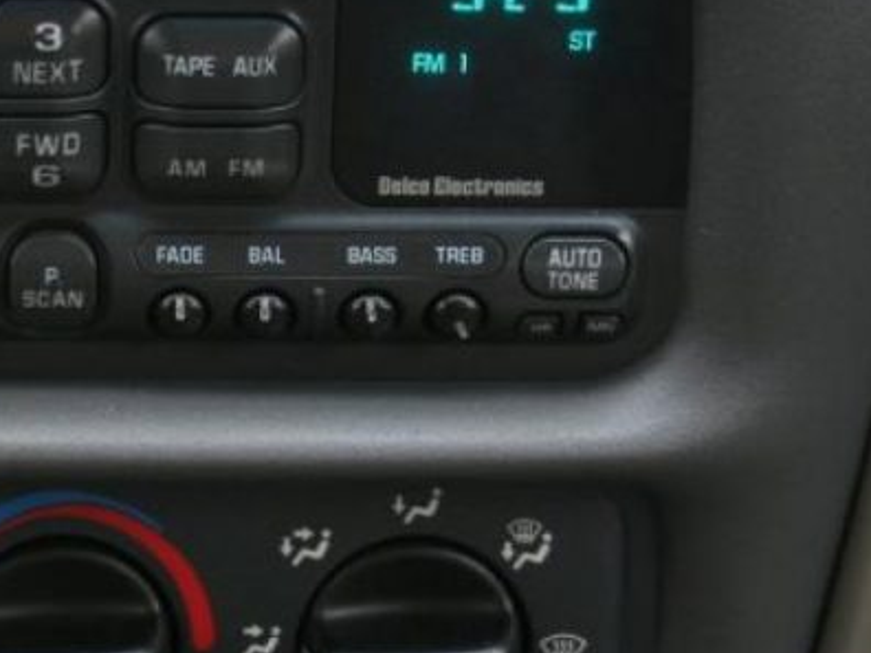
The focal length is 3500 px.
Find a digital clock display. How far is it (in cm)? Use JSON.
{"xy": [511, 47], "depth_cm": 61.8}
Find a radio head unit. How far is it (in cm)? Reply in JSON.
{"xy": [69, 124], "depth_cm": 61.1}
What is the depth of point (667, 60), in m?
0.62
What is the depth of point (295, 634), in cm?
65.2
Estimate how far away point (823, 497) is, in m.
0.65
